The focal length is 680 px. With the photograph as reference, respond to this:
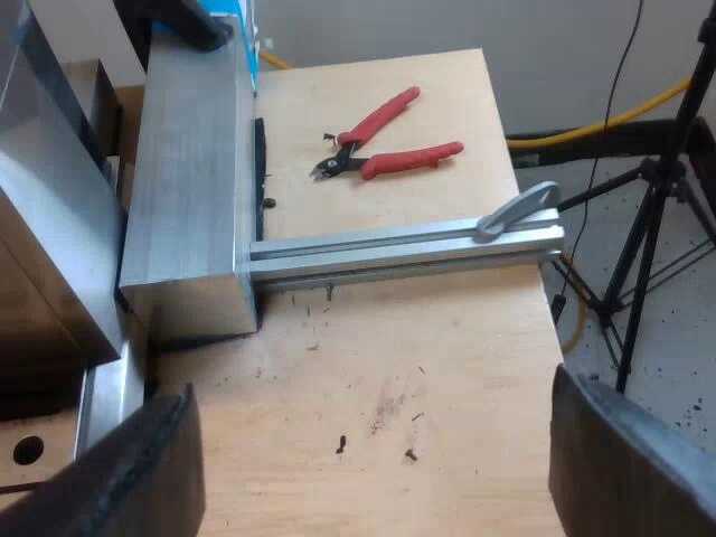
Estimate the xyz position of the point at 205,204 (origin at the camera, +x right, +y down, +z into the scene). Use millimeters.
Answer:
(-120, -57, 507)

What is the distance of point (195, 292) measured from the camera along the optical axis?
0.48m

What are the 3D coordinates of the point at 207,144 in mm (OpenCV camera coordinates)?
(-127, -108, 545)

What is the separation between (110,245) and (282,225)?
0.16 metres

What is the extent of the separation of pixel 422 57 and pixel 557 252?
0.29 metres

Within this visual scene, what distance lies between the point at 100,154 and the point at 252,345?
0.18 m

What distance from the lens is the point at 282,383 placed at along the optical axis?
0.52 m

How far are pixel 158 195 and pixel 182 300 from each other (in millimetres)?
87

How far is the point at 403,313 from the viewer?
21.28 inches

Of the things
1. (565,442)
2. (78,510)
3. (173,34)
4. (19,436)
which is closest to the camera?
(78,510)

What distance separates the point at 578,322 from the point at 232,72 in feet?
3.34

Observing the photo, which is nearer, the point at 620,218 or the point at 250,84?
the point at 250,84

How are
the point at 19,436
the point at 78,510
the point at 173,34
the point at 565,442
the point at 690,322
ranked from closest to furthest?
the point at 78,510 → the point at 565,442 → the point at 19,436 → the point at 173,34 → the point at 690,322

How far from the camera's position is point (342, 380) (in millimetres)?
511

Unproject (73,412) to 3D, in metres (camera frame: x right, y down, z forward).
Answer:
(-0.193, 0.086, 0.451)

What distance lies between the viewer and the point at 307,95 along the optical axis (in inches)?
27.51

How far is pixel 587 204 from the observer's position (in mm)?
1639

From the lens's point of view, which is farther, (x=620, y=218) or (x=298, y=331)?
(x=620, y=218)

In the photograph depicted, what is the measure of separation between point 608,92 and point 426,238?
3.631 ft

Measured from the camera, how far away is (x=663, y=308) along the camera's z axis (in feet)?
4.74

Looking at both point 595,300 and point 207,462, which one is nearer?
point 207,462

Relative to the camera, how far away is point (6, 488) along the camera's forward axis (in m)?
0.43

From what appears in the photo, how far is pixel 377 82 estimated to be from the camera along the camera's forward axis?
70.1 cm
